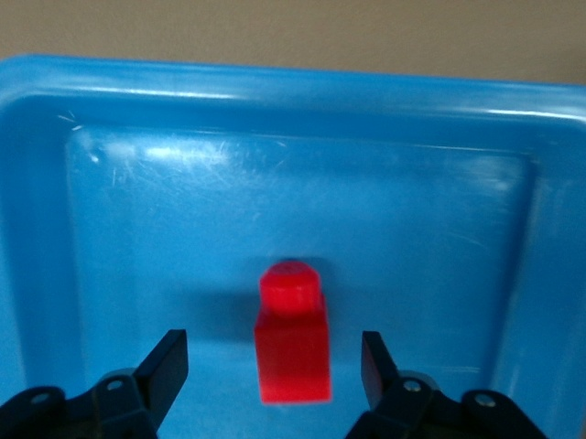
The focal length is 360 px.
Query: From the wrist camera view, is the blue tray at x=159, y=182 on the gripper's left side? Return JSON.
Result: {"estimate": true}
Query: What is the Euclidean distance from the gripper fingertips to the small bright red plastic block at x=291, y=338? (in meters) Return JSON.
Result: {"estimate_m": 0.024}
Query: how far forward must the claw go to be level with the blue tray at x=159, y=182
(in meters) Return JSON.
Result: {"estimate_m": 0.006}
